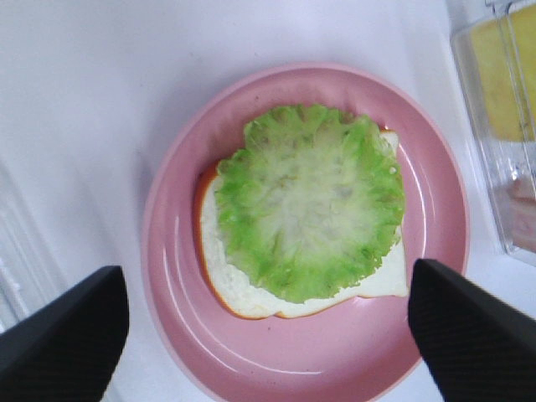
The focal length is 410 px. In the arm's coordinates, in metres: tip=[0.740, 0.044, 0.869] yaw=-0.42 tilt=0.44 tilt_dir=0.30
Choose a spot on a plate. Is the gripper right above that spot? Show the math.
Plate: at (347, 352)
Where the gripper would land: (194, 224)
Gap right in the picture ≈ 0.105 m
Gap up in the picture ≈ -0.093 m
Picture right, in the arm's axes = (cos(yaw), sin(yaw)) = (cos(-0.42), sin(-0.42)) = (0.913, -0.408)
Picture up, in the arm's axes = (-sin(yaw), cos(yaw)) = (0.408, 0.913)
Move = gap right * picture right + gap up * picture up = 0.105 * (0.913, -0.408) + (-0.093) * (0.408, 0.913) = (0.058, -0.128) m
Target = tip + move = (0.740, 0.044) + (0.058, -0.128) = (0.798, -0.084) m
Distance to move = sqrt(0.058^2 + (-0.128)^2) = 0.141 m
Lined up (within 0.02 m)? 0.141 >= 0.02, so no
